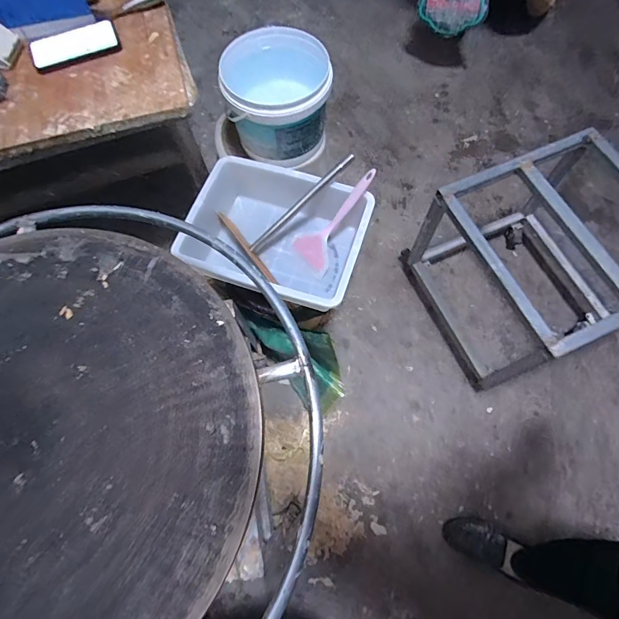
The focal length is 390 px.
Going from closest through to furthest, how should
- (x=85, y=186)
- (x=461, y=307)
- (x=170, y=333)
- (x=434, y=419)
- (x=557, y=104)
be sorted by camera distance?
(x=170, y=333) < (x=85, y=186) < (x=434, y=419) < (x=461, y=307) < (x=557, y=104)

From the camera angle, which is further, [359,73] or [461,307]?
[359,73]

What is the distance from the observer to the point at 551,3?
1.41 meters

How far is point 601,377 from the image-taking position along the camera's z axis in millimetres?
1026

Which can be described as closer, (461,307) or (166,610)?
(166,610)

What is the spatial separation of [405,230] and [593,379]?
65.3cm

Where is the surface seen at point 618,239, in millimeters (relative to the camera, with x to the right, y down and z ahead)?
(944, -214, 1190)

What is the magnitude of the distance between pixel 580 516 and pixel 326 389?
2.241ft

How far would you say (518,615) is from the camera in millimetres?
832

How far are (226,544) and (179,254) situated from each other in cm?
53.7

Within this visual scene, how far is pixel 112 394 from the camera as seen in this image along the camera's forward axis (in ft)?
1.57

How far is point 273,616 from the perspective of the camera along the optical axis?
1.389 feet

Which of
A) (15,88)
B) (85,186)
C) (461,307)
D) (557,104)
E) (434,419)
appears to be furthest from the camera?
(557,104)

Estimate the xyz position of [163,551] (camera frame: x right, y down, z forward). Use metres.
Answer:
(-0.157, 0.260, 0.418)

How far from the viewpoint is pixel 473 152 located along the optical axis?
1332mm

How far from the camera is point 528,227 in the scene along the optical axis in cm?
111.7

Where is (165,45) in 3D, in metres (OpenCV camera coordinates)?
(-0.273, -0.501, 0.738)

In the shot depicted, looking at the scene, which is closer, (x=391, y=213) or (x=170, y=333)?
(x=170, y=333)

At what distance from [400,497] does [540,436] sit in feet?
1.30

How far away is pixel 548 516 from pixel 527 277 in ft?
2.11

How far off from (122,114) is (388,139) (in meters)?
0.94

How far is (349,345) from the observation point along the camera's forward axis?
1089mm

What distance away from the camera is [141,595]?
404 millimetres
